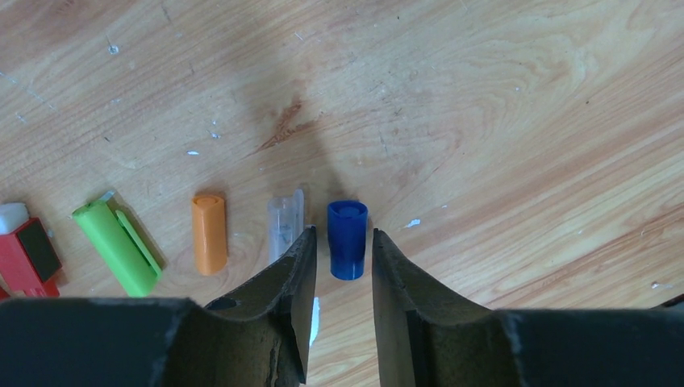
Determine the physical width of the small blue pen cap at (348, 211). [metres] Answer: I'd put it at 0.015 metres.
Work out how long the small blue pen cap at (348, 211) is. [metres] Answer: Around 0.033 metres, longest side.
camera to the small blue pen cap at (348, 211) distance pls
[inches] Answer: 5.5 inches from the camera.
